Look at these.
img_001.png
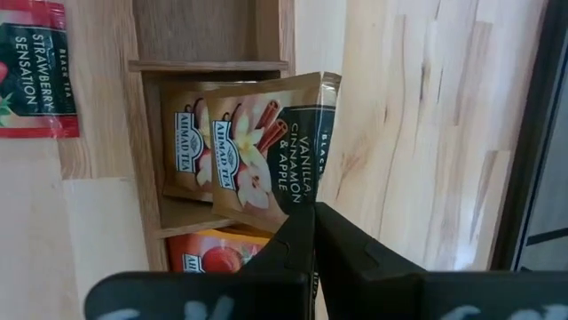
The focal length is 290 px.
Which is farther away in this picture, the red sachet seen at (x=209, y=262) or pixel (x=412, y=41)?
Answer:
pixel (x=412, y=41)
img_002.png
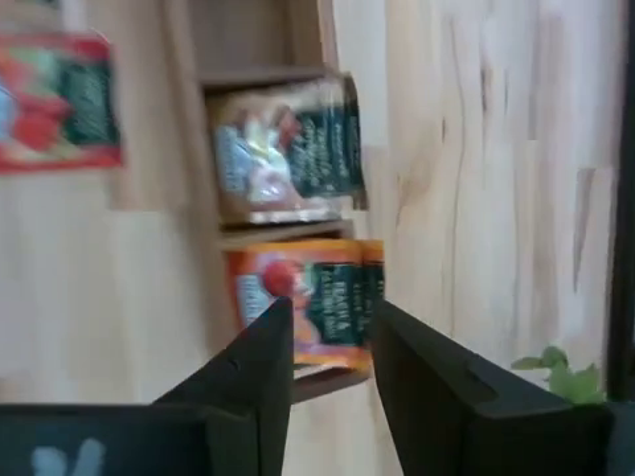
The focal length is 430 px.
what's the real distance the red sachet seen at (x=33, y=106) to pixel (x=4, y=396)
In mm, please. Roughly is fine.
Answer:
151
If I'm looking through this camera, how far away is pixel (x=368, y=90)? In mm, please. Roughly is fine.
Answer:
277
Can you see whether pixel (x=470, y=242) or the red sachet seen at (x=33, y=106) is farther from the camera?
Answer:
pixel (x=470, y=242)
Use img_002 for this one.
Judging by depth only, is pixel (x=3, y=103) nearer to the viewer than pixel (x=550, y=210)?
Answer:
yes
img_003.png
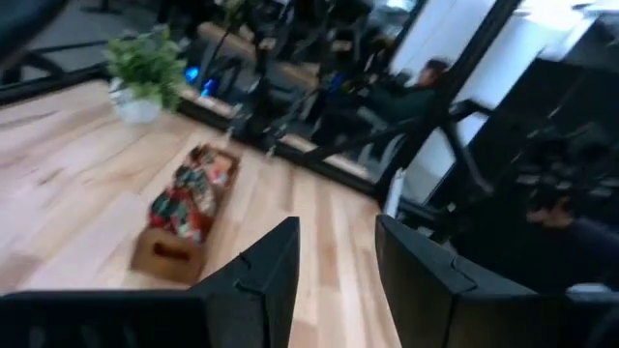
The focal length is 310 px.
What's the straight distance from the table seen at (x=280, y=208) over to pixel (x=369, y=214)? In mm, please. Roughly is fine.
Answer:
255
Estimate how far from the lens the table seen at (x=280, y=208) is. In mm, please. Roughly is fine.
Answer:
601
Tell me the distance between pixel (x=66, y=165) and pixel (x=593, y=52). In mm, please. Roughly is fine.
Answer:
2790
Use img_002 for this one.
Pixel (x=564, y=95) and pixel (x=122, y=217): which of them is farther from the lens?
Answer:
pixel (x=564, y=95)
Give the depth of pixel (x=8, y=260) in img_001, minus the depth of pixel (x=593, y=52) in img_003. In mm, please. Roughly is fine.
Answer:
-1850
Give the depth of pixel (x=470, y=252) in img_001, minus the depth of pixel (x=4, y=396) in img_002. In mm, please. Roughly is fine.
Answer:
104
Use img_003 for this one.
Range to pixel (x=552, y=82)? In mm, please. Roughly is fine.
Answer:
2052
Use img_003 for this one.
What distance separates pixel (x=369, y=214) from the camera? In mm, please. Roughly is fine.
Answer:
757
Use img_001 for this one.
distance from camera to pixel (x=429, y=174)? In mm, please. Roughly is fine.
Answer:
267
